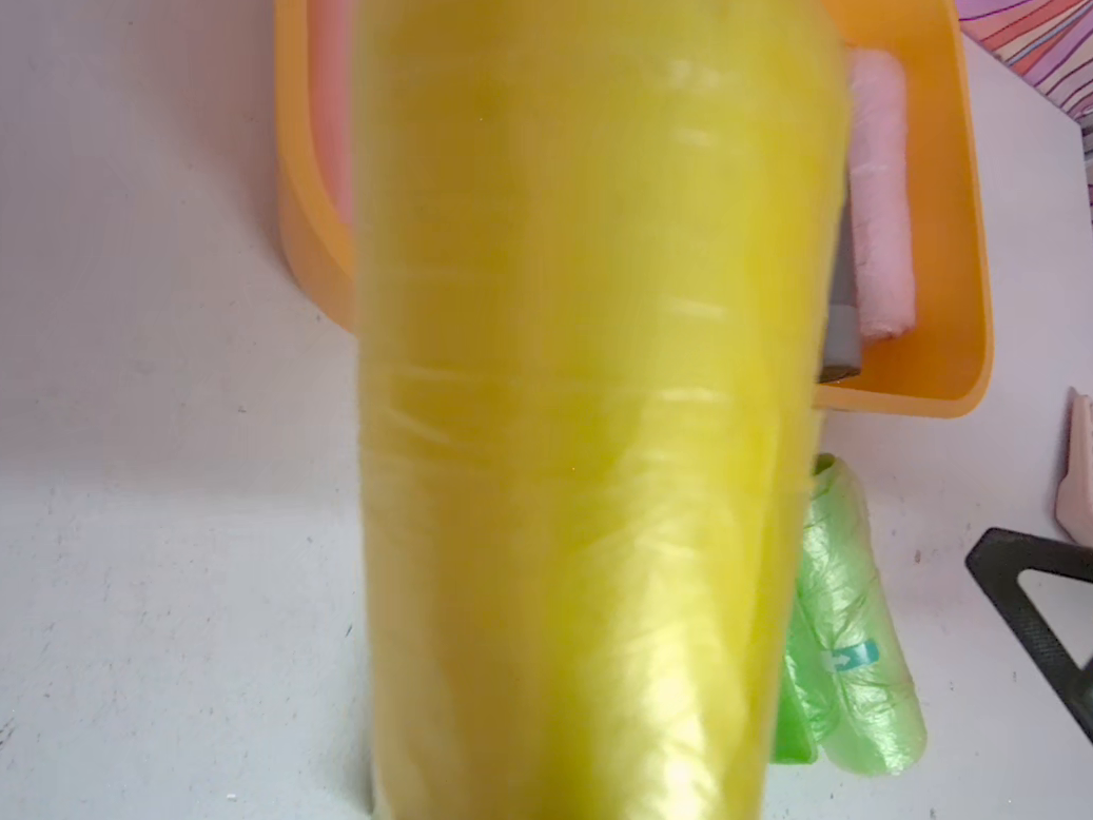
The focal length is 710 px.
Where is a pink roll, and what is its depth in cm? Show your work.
Location: (882, 233)
Endpoints: (874, 50), (886, 337)
Size in the image = √((886 − 874)² + (337 − 50)²) = 287 px
Real size ≈ 14.3 cm
Depth = focal length × real size / size in the image = 710 × 14.3 / 287 = 35.4 cm
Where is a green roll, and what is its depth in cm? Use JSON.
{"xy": [847, 685], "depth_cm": 32.0}
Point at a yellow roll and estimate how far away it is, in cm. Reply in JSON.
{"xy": [601, 115], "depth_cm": 4.9}
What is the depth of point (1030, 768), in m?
0.463
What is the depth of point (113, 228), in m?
0.215
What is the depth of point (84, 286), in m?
0.209
